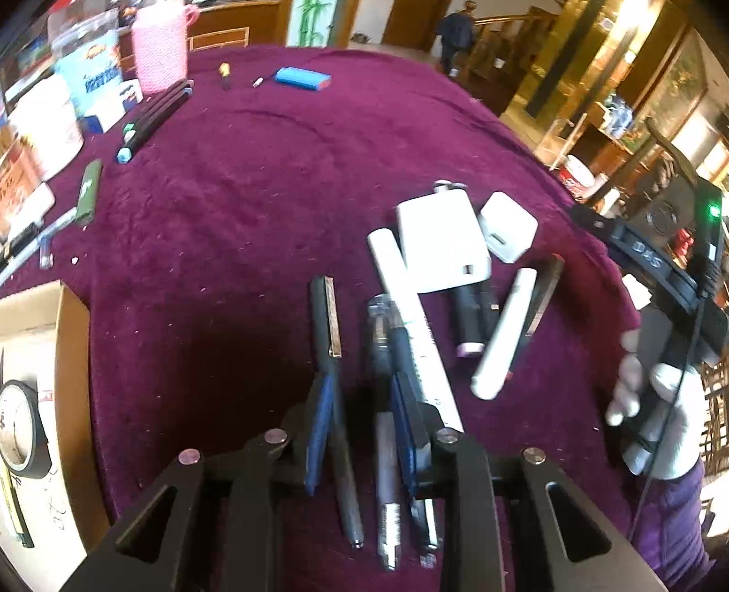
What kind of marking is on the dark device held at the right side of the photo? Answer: It has pale lettering printed along its dark arm.
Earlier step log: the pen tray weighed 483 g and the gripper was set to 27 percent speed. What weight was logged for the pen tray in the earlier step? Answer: The pen tray was logged at 483 g.
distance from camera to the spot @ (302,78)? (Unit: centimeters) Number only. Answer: 28.4
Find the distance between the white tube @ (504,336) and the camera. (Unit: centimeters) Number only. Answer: 14.8
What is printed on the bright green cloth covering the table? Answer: The cloth on the table is not green; it is a deep purple or maroon.
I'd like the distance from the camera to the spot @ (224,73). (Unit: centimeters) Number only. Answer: 28.2
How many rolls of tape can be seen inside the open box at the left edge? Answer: There is one roll of tape in the box.
